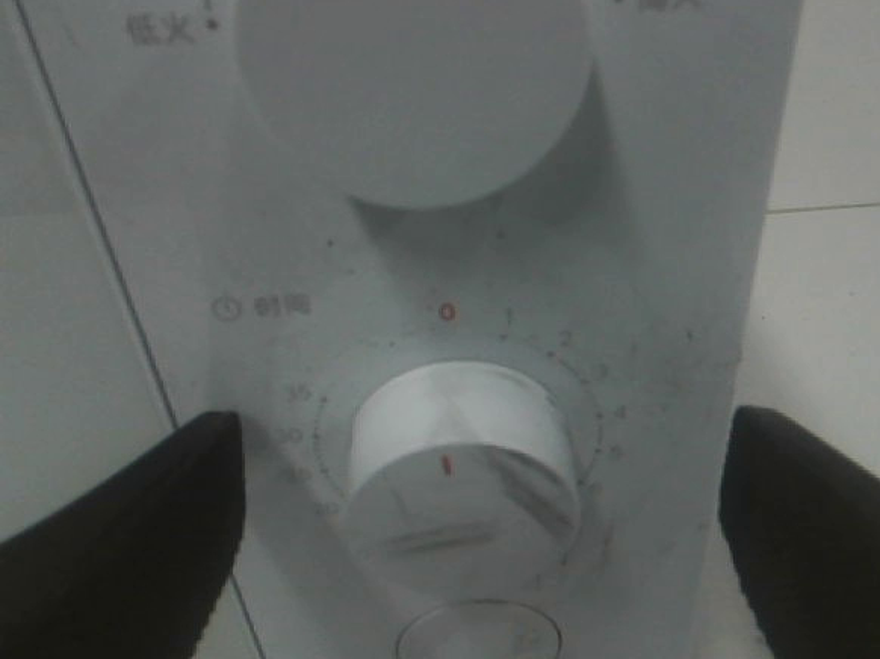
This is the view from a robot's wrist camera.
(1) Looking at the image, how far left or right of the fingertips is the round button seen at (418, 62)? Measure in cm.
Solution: left: 0.7
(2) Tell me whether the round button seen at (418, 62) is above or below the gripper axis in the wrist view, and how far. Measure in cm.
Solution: up: 6.4
